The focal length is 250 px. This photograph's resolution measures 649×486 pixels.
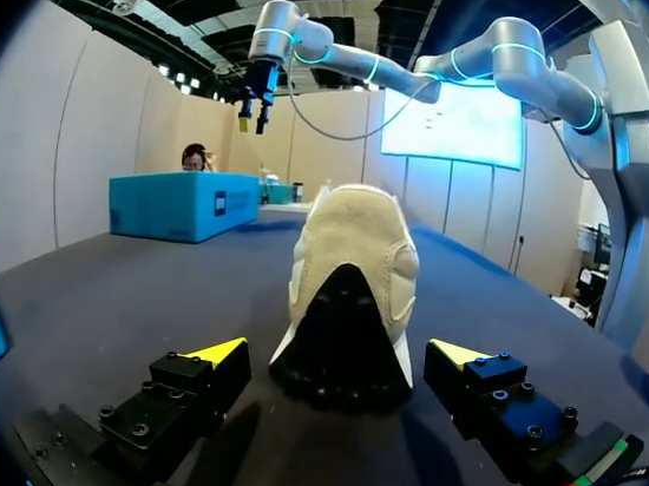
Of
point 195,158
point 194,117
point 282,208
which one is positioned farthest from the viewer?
point 194,117

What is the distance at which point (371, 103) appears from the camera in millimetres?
2094

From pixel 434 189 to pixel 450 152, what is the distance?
0.614m

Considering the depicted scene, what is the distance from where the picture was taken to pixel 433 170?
6.656 ft

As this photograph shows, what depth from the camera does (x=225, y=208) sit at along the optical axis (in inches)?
22.15

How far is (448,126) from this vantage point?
1.446 meters

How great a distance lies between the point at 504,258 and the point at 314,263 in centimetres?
254.2

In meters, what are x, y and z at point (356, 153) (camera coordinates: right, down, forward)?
(0.300, -0.849, 2.257)

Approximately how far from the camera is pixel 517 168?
47.58 inches

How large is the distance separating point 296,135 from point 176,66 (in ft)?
12.697

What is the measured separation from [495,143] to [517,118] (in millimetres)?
268

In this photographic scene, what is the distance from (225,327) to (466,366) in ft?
0.617

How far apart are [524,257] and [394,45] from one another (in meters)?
4.280

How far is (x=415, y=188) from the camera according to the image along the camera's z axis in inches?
83.60

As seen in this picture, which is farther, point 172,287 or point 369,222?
point 172,287

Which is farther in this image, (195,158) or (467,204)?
(467,204)

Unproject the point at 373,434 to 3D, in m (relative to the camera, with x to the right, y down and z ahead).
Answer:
(0.025, 0.103, 0.103)

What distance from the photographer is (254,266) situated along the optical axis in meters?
0.361

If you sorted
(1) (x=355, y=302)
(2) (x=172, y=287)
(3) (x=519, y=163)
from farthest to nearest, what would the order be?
(3) (x=519, y=163) > (2) (x=172, y=287) > (1) (x=355, y=302)

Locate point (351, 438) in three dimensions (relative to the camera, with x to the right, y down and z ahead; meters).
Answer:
(0.012, 0.102, 0.101)

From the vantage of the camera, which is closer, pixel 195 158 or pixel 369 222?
pixel 369 222

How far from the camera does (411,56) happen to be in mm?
3573

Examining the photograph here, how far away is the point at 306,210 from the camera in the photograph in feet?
5.952
